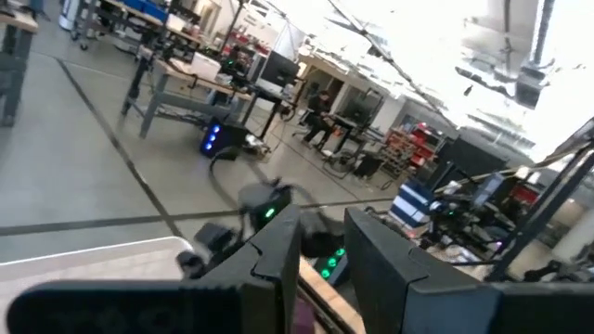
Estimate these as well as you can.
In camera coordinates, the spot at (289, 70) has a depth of 4.324 m.
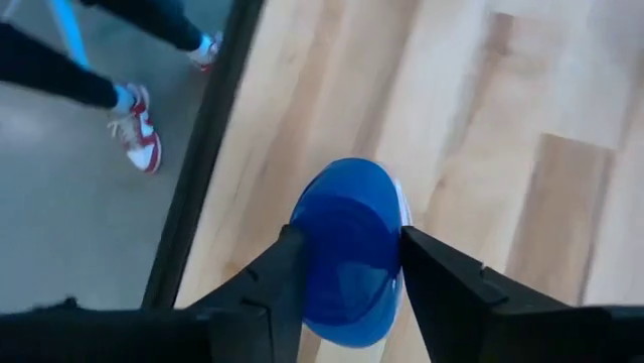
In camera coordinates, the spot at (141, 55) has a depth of 1.057 m.
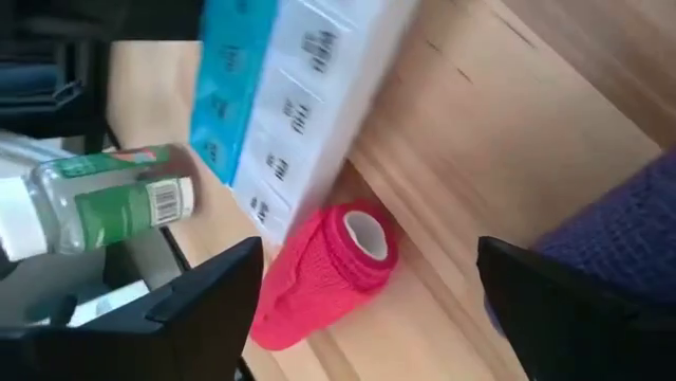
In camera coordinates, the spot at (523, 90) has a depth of 0.095 m.
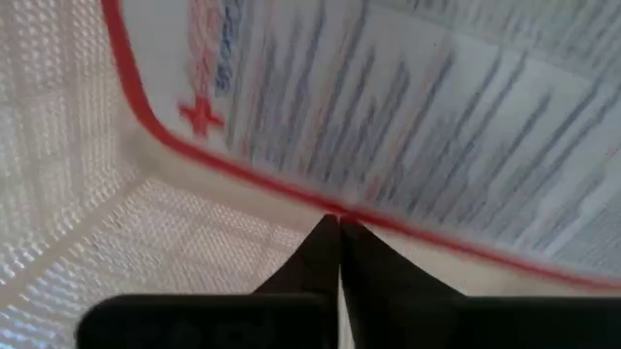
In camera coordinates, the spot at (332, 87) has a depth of 0.075 m.
